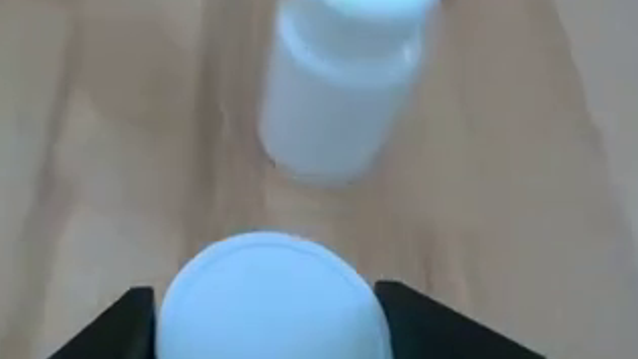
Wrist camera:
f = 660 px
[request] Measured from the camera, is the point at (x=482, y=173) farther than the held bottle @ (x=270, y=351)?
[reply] Yes.
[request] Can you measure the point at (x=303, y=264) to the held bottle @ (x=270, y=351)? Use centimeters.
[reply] I get 1.5 cm.
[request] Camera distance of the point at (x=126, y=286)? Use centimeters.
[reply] 18.8 cm from the camera.
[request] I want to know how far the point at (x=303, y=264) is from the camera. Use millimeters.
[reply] Maybe 104 mm.
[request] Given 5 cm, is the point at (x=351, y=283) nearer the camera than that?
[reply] No.
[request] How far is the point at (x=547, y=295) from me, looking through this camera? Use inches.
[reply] It's about 8.5 in away.
